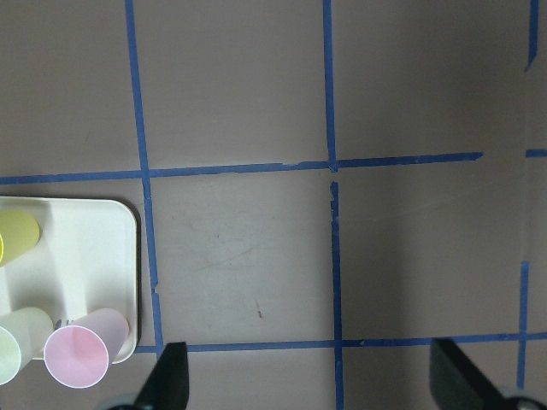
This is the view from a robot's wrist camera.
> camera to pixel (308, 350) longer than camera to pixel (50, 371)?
Yes.
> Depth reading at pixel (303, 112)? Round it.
49 centimeters.
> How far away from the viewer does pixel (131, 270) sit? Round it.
52 centimeters.
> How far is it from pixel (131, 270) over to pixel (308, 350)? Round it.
26 centimeters.
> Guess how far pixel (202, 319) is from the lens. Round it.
53 centimeters.
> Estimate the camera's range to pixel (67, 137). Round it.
50 centimeters.
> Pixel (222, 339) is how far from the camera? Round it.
53 centimeters.
